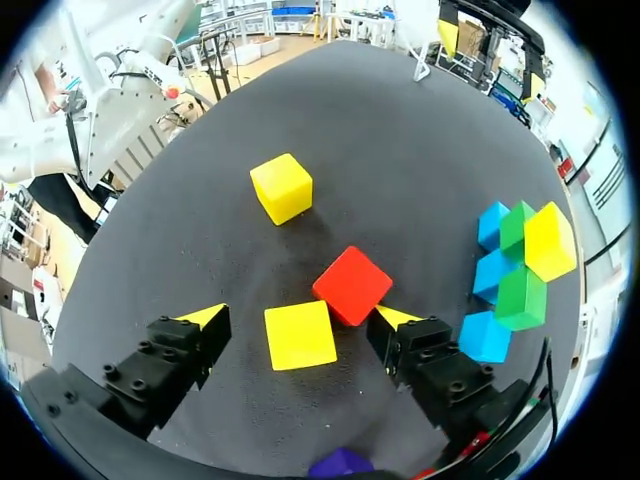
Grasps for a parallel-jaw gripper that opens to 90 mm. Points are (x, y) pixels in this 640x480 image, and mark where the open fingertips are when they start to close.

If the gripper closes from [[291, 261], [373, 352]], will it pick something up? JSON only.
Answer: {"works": true}

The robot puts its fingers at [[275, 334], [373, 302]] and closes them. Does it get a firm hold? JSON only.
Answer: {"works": false, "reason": "too_narrow"}

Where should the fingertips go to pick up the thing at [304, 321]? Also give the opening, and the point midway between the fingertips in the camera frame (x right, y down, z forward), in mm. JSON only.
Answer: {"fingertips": [[293, 280], [359, 356]], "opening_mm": 57, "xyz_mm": [10, 47, 108]}

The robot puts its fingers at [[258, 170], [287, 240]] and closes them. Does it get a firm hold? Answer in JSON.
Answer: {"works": true}

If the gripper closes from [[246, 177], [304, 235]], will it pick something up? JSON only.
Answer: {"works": true}

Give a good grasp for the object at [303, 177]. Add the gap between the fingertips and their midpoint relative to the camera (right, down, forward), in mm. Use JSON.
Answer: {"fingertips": [[250, 214], [315, 179]], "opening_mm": 53, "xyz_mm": [-16, -26, 144]}

